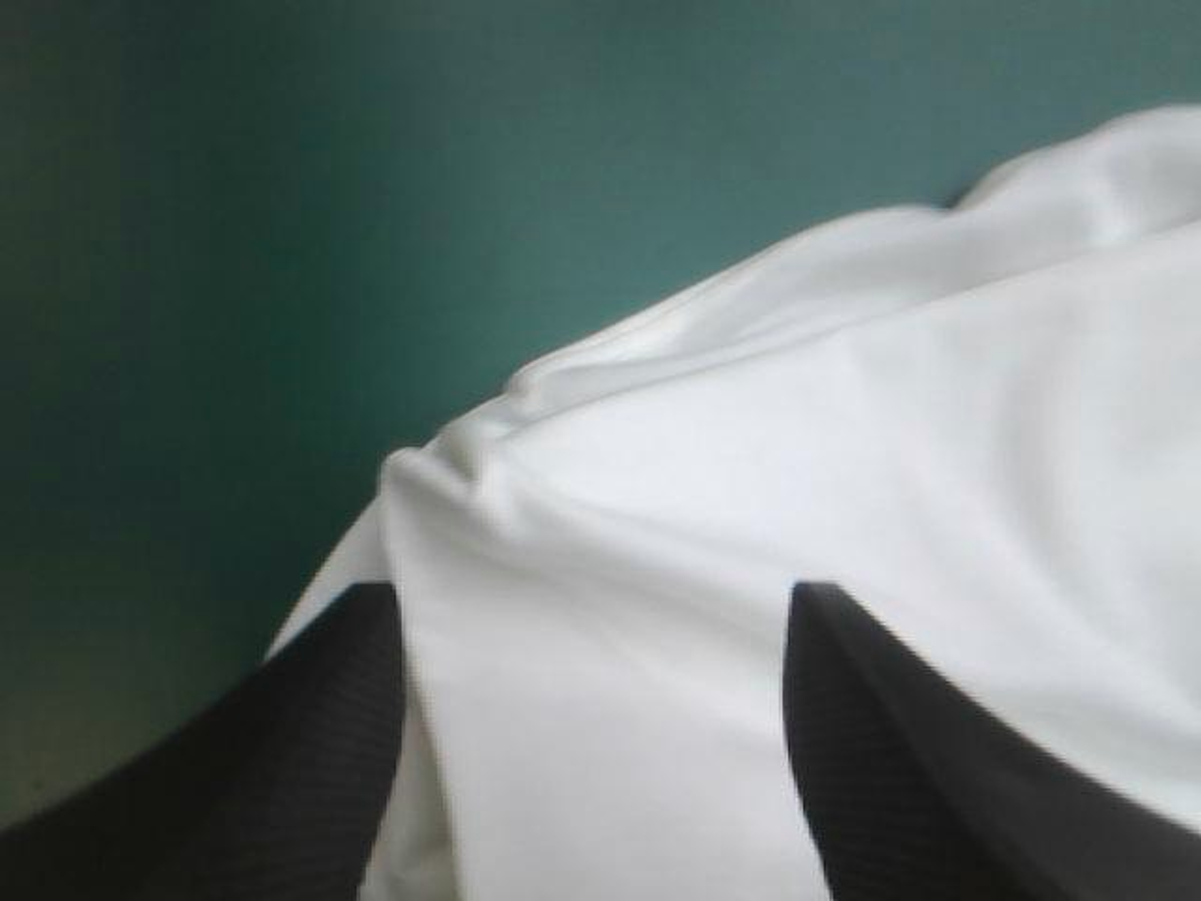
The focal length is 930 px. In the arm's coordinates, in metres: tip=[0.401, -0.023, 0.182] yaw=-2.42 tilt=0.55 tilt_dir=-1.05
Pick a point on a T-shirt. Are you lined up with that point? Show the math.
T-shirt: at (845, 430)
Going straight down, the gripper lands at: (556, 617)
Offset right in the image: about 0.075 m
Offset up in the image: about 0.043 m
Image right, in the arm's axes = (cos(yaw), sin(yaw)) = (cos(-2.42), sin(-2.42)) = (-0.751, -0.661)
Image up, in the arm's axes = (-sin(yaw), cos(yaw)) = (0.661, -0.751)
Move = offset right * image right + offset up * image up = 0.075 * (-0.751, -0.661) + 0.043 * (0.661, -0.751) = (-0.028, -0.082) m
Goal = tip + move = (0.401, -0.023) + (-0.028, -0.082) = (0.373, -0.105) m
Length of the move = sqrt((-0.028)^2 + (-0.082)^2) = 0.087 m
Lined up (within 0.02 m)? 0.087 >= 0.02, so no
